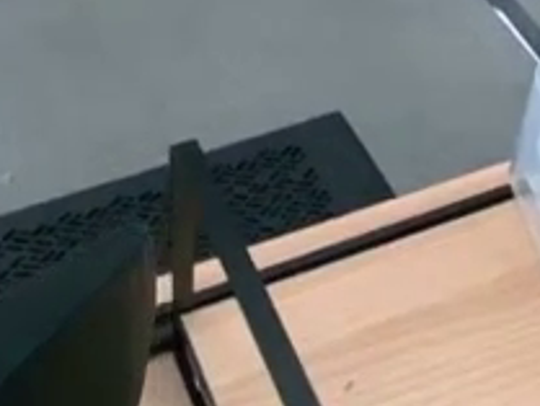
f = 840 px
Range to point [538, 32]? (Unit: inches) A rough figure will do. 75
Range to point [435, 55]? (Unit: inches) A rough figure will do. 72
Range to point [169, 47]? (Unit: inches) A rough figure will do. 70
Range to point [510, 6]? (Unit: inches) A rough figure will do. 77
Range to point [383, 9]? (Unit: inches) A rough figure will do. 75
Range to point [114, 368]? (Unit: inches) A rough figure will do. 4
